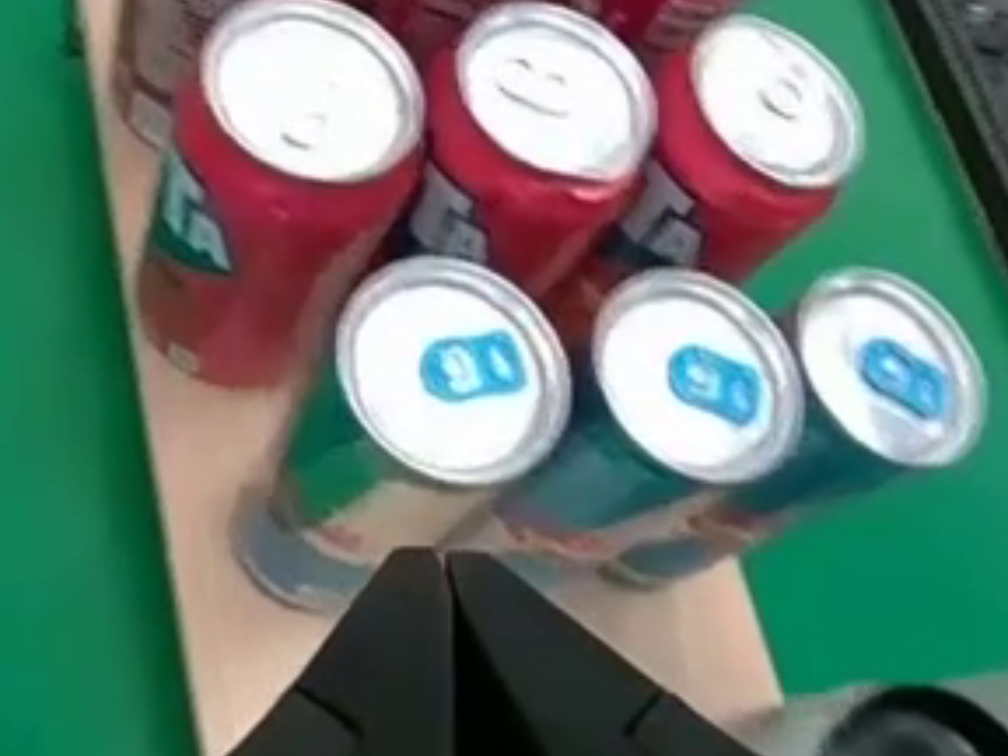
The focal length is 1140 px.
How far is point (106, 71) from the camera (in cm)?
41.1
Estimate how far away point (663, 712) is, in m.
0.072
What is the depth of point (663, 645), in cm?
38.0
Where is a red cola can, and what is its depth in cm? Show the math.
Location: (295, 159)
Edges: (172, 144), (375, 240)
Apparent span = √((375 - 172)² + (240 - 144)²) = 225 px
Physical span ≈ 5.5 cm
Distance from the camera = focal length · physical span / apparent span = 1140 · 5.5 / 225 = 27.9 cm
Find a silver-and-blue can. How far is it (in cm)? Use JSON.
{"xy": [887, 351], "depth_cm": 27.5}
